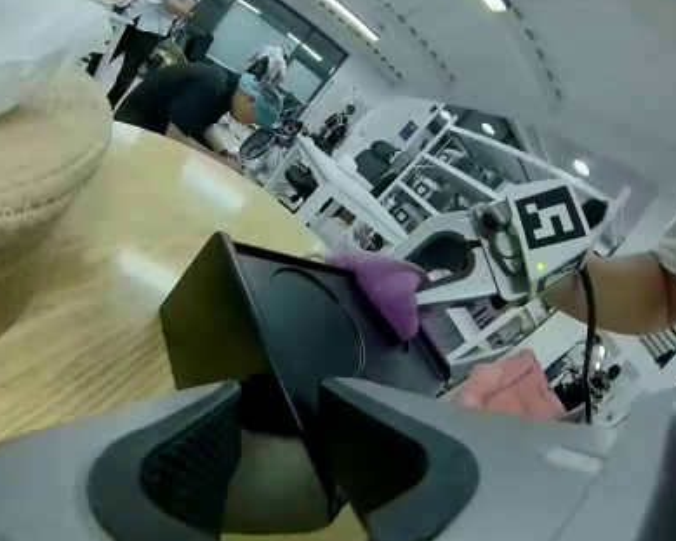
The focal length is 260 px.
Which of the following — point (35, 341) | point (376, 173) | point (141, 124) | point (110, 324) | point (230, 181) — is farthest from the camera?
point (376, 173)

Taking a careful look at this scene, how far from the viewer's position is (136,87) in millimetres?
815

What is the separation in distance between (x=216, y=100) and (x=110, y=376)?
1.23m

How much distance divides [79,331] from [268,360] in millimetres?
113

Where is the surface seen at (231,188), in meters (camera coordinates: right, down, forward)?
(-0.163, -0.130, 0.377)

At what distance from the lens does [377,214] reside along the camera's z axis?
133.1 centimetres

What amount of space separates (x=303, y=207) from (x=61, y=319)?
3.617 feet

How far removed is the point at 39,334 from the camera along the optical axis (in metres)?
0.08

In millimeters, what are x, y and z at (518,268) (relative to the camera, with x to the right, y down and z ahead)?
(177, 0, 244)

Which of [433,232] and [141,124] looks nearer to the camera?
[433,232]

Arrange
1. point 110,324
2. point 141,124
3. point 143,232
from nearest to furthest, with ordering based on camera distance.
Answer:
point 110,324, point 143,232, point 141,124

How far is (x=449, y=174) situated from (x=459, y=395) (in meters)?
2.23

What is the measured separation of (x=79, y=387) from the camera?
8.4cm

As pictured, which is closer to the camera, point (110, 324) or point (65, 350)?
point (65, 350)

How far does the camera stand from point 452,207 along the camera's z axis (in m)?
2.66

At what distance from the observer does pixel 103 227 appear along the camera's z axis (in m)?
0.15

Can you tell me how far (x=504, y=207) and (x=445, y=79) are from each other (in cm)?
518.7

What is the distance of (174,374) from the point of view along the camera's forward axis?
132 mm

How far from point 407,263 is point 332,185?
0.90 meters

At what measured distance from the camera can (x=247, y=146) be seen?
2600 mm

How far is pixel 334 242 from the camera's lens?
321.5cm

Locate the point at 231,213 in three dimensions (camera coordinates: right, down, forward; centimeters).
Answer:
(-14.0, -7.7, 32.4)

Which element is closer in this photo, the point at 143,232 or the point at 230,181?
the point at 143,232
